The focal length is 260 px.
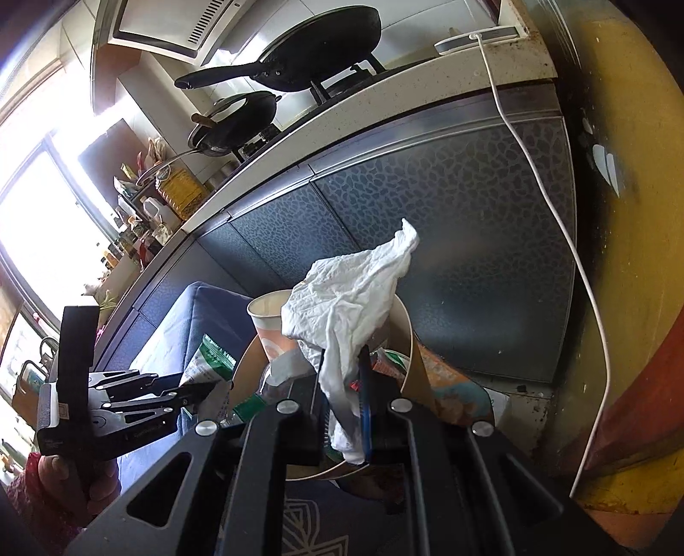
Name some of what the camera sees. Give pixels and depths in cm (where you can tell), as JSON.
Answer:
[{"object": "pale countertop", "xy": [384, 99], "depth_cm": 21.7}, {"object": "white cable", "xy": [560, 223]}, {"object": "crumpled white tissue", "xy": [349, 300], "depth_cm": 12.3}]

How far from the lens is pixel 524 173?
0.213 metres

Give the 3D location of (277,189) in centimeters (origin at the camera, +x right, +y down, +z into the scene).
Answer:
(-12.9, -19.0, 45.6)

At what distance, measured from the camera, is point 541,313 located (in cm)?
34.9

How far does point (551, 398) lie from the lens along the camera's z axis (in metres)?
0.497

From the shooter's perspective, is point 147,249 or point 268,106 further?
point 147,249

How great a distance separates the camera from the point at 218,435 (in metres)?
0.063

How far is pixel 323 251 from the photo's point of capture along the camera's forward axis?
1.806 feet

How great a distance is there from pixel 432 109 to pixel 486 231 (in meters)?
0.172

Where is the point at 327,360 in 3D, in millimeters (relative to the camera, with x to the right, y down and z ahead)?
(-7, 29, 105)

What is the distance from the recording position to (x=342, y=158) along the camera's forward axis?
13.03 inches

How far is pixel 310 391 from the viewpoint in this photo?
3.60 inches

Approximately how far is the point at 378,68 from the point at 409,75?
0.342 meters

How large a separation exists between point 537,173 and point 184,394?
1.115ft

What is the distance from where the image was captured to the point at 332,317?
0.390 ft

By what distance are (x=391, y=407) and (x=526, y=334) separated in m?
0.471

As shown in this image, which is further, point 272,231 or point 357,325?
point 272,231

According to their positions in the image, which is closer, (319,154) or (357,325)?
(357,325)
